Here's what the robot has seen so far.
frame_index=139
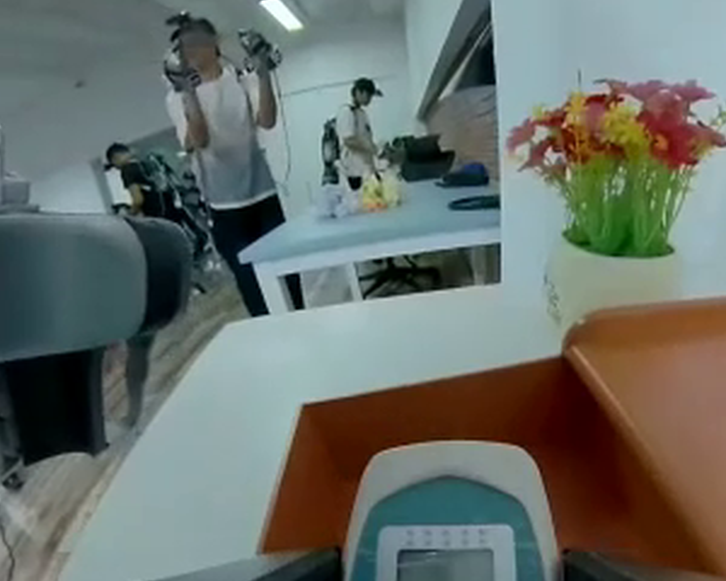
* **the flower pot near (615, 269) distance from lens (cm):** 20.5
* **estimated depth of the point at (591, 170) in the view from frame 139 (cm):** 20.6
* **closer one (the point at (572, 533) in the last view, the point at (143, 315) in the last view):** point at (143, 315) in the last view
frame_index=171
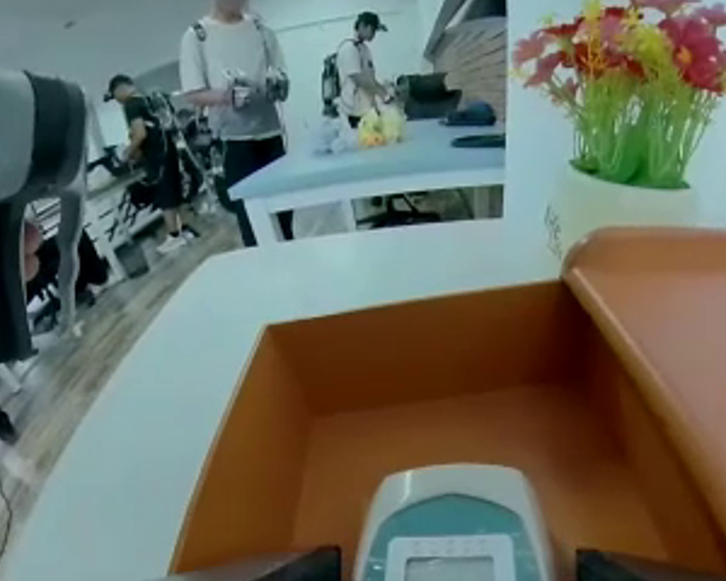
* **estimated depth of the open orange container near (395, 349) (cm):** 14.8
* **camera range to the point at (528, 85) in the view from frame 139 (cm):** 48.1
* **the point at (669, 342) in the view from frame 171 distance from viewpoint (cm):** 8.0
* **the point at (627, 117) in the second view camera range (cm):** 17.8
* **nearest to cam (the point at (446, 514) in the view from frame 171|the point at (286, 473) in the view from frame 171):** point at (446, 514) in the view from frame 171
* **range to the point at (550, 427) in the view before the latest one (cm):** 15.0
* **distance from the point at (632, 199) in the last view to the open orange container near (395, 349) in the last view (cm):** 17.0
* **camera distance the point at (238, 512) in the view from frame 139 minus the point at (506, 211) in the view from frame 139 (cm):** -56.0
